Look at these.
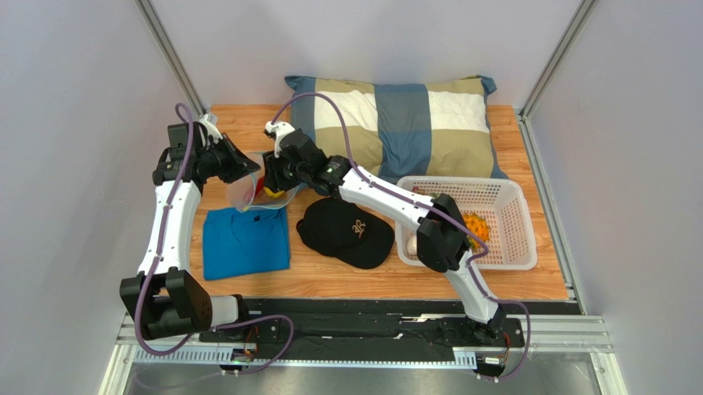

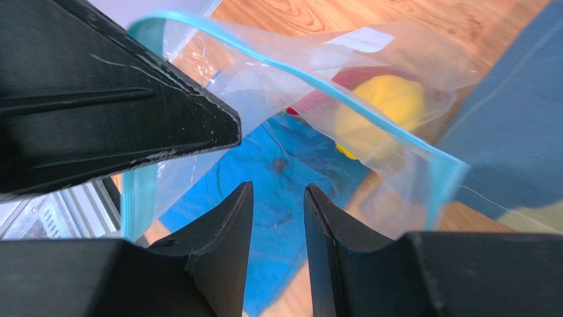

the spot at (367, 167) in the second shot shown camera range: 11.6 in
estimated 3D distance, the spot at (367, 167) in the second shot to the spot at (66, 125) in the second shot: 10.4 in
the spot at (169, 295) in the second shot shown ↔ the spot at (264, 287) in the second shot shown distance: 11.9 in
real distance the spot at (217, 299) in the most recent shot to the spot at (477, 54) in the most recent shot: 13.1 in
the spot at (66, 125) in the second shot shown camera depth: 3.3 in
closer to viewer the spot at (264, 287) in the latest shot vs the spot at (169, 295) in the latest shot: the spot at (169, 295) in the latest shot
